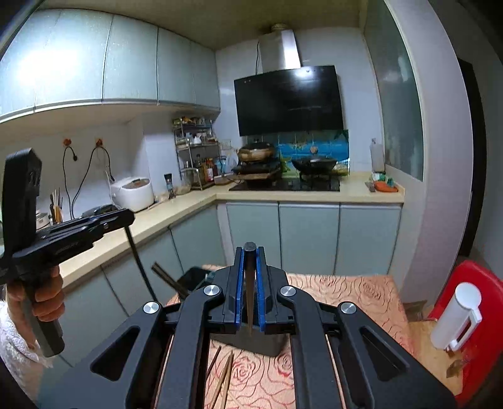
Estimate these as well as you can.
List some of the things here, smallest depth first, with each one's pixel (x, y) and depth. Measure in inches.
1. white rice cooker: [136, 194], 40.9 in
2. black wok: [315, 165], 44.4 in
3. black range hood: [304, 98], 49.4 in
4. black gas stove: [321, 182], 49.4 in
5. black pepper grinder: [168, 177], 50.5 in
6. metal spice rack: [179, 132], 55.3 in

